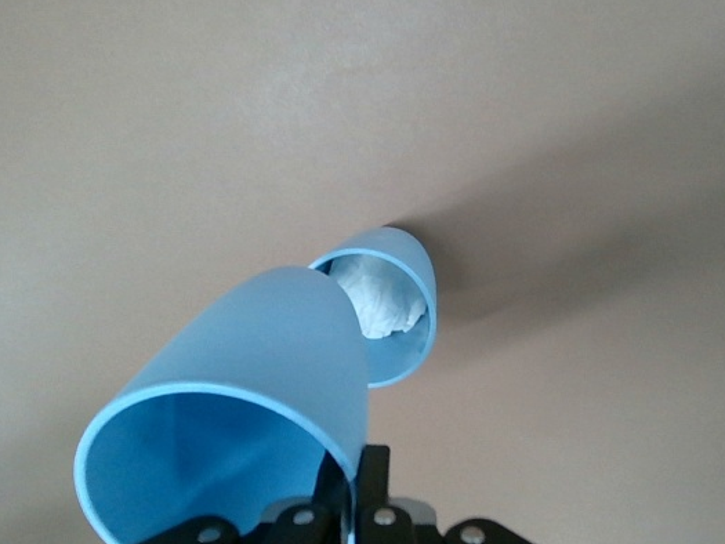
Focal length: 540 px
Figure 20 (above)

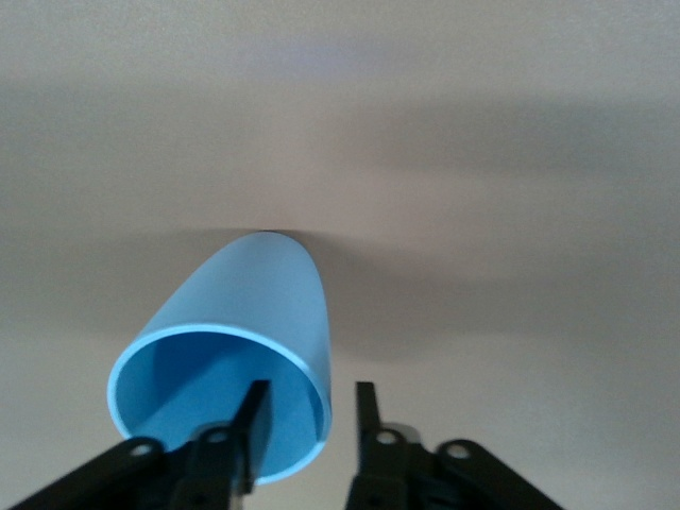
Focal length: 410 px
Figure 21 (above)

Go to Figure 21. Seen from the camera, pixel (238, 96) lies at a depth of 19 centimetres.
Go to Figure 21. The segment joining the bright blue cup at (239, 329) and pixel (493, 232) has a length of 15 centimetres.
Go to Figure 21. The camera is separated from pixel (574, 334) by 24 centimetres.
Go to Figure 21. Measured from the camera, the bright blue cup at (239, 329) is 12 centimetres away.
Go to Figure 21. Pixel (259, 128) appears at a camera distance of 20 centimetres.
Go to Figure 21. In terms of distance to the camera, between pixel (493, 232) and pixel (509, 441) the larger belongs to pixel (509, 441).
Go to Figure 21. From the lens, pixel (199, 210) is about 22 centimetres away.
